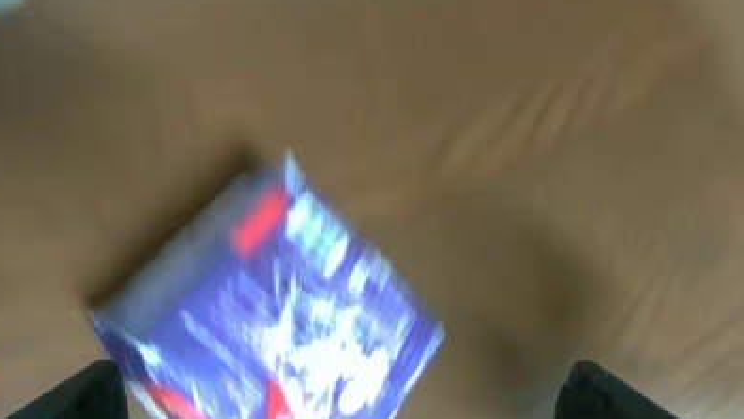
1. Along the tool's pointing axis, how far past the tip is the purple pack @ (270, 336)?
Around 13.1 centimeters forward.
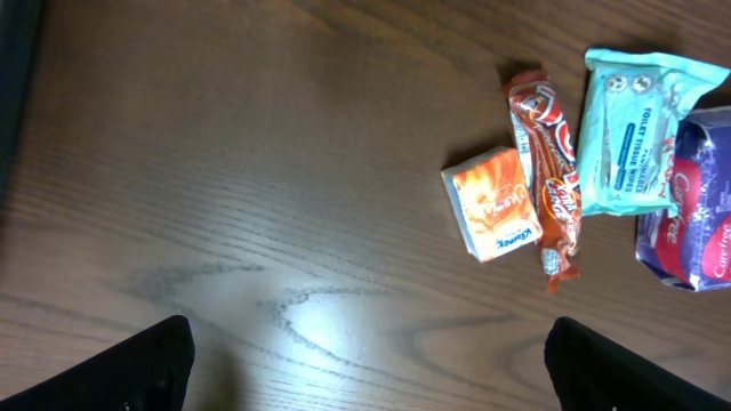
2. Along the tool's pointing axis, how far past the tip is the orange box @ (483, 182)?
Around 17.0 centimeters forward.
